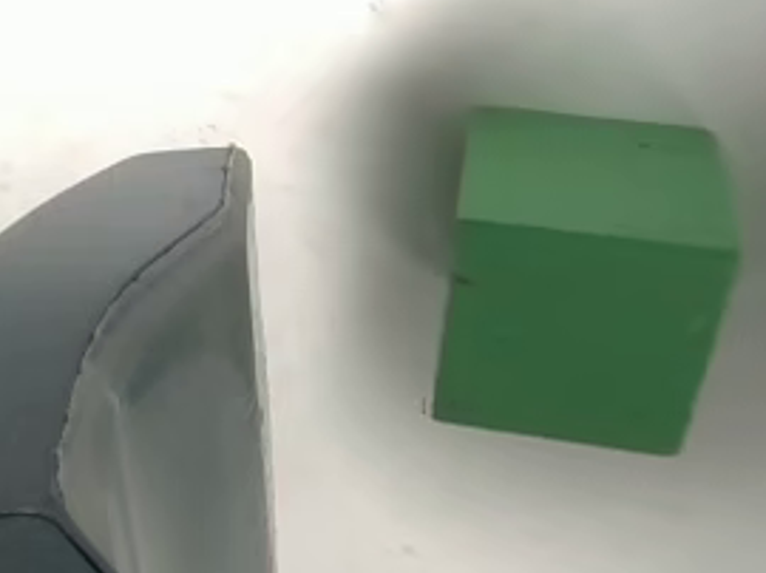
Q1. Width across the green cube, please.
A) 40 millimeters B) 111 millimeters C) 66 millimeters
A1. A)

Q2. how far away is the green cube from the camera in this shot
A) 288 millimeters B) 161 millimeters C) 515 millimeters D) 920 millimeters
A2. B)

